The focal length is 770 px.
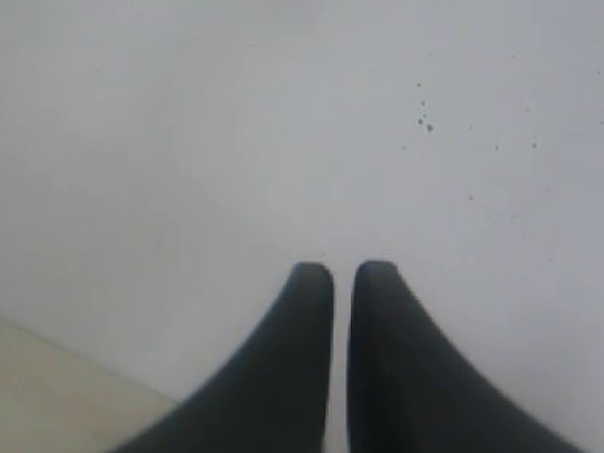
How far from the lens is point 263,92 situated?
0.640 m

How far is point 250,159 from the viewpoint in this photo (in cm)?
65.8

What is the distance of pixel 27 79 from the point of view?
0.665 metres

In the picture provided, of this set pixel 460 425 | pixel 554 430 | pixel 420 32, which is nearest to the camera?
pixel 460 425

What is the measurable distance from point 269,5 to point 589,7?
253 mm

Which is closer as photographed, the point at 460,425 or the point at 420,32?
the point at 460,425

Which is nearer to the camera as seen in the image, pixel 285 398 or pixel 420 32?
pixel 285 398

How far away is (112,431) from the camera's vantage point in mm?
653

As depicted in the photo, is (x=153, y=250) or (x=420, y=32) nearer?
(x=420, y=32)

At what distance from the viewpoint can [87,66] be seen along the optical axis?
2.149ft

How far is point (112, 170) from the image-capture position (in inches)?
26.72

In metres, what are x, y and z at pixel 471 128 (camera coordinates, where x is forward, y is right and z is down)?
(0.619, 0.138, -0.080)

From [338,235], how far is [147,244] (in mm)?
169

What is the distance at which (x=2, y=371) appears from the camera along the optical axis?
665mm

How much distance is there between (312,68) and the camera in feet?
2.058

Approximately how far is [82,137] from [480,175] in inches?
13.34

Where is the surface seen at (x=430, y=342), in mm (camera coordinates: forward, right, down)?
(93, 15, 14)

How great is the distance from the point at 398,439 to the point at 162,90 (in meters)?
0.608

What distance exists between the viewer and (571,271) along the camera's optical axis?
64.2 cm

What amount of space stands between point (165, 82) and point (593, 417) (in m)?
0.470

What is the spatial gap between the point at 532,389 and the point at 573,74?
0.907 feet

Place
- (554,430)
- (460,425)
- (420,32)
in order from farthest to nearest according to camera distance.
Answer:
1. (554,430)
2. (420,32)
3. (460,425)

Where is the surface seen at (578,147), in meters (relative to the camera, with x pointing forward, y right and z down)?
(0.609, 0.222, -0.063)
